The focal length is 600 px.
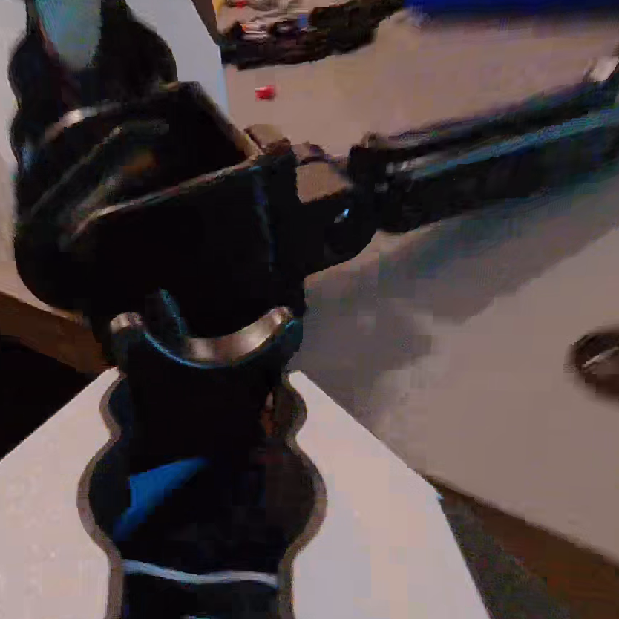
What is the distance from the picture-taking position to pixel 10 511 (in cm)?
7.9

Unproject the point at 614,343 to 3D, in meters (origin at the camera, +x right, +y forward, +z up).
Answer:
(0.085, 0.193, -0.013)

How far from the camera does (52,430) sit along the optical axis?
0.324ft

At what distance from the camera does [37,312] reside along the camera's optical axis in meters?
0.228

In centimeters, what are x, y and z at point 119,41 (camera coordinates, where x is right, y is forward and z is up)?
(-8.4, 27.1, 10.9)

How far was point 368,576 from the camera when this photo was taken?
0.076 meters

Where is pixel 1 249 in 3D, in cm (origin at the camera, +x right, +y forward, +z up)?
(-14.1, 26.1, 2.6)

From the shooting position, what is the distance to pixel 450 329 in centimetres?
20.2

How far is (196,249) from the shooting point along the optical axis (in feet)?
0.550

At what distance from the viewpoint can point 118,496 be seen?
9.7 cm

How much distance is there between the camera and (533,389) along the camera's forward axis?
18.0cm

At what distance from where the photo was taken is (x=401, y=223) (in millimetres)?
210
